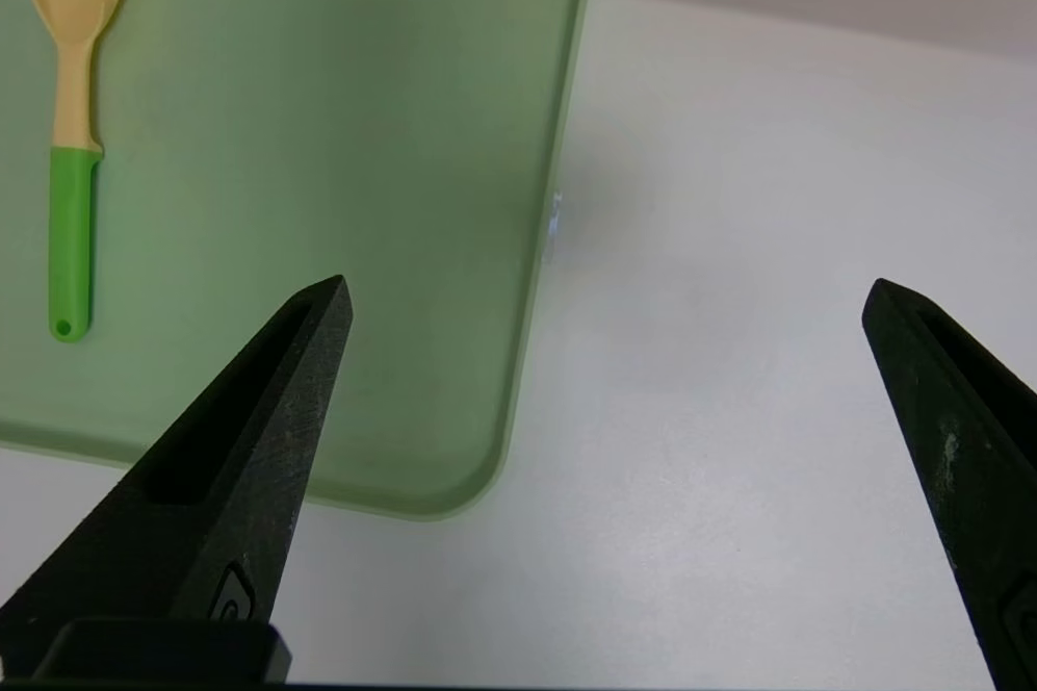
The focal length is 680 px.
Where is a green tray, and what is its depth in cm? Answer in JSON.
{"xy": [344, 160], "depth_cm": 27.6}
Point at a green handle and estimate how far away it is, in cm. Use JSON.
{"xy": [72, 172], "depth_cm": 26.3}
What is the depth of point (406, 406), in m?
0.279
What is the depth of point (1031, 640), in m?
0.074
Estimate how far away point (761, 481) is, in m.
0.281
